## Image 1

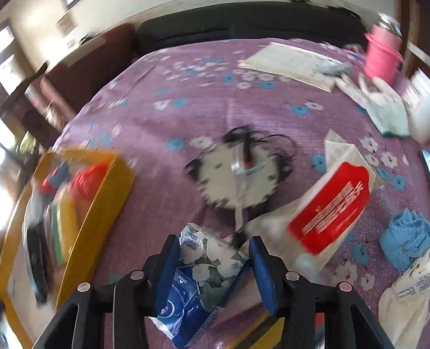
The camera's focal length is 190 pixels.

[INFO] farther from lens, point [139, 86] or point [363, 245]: point [139, 86]
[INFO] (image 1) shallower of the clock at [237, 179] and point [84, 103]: clock at [237, 179]
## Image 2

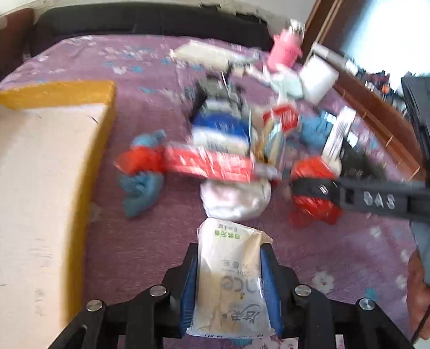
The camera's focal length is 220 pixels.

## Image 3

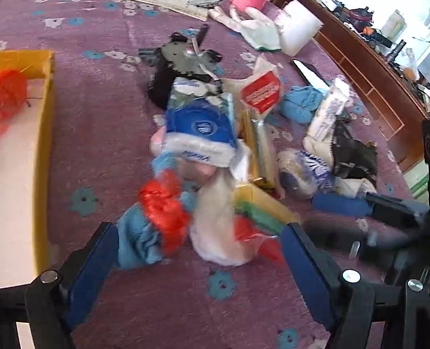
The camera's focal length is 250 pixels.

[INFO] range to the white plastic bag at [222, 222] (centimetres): 17.2
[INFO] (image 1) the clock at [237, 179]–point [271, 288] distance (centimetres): 7.4
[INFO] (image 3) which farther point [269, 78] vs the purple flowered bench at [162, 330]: point [269, 78]
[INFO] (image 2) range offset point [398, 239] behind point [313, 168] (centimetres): 3.6
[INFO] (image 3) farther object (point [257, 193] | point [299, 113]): point [299, 113]
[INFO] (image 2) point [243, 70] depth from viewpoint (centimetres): 50.5
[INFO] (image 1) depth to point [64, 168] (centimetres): 21.6
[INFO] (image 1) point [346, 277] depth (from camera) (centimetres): 10.9
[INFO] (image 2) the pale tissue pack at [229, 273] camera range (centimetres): 10.2
